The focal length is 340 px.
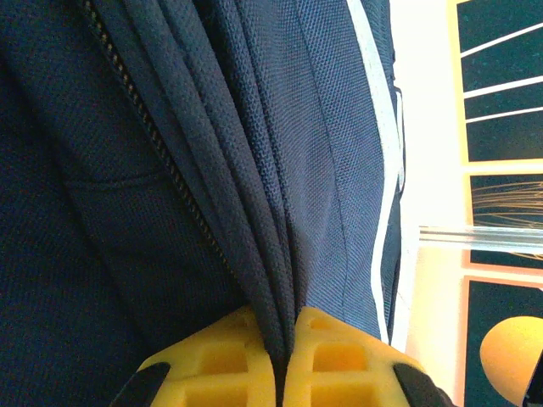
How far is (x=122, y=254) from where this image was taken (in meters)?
0.08

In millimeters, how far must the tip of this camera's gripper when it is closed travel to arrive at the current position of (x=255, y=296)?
31

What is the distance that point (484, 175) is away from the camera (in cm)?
62.8

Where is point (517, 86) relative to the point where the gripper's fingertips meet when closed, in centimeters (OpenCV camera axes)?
(33.8, -19.8, 36.2)

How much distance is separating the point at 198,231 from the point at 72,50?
42 millimetres

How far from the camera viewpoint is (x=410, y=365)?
63 mm

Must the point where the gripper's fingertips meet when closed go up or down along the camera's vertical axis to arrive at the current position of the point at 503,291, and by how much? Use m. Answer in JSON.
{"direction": "down", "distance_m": 0.155}

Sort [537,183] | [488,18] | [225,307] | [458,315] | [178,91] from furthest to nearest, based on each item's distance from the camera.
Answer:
[458,315] → [537,183] → [488,18] → [225,307] → [178,91]

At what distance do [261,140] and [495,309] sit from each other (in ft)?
2.80

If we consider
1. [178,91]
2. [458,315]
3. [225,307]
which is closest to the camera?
[178,91]

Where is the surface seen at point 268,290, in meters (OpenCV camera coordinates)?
(0.000, 0.017, 0.068)

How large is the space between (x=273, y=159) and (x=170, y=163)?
2.1 cm

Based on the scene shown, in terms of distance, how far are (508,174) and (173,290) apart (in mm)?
699

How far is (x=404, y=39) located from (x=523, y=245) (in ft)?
1.94

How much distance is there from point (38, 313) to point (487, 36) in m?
0.52

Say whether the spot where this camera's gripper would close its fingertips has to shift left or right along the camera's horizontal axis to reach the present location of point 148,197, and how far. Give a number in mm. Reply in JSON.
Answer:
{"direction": "left", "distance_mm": 28}

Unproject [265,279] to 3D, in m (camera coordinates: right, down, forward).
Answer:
(-0.001, 0.015, 0.068)

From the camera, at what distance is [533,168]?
57.7 centimetres

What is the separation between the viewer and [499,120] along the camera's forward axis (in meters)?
0.51

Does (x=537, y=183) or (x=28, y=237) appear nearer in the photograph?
(x=28, y=237)

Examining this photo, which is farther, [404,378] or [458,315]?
[458,315]

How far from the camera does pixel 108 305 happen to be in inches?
3.51

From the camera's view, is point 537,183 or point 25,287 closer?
point 25,287

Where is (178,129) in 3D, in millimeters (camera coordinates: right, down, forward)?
(-17, -14, 62)

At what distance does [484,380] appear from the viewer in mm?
672

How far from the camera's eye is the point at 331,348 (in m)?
0.07

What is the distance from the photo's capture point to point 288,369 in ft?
0.20
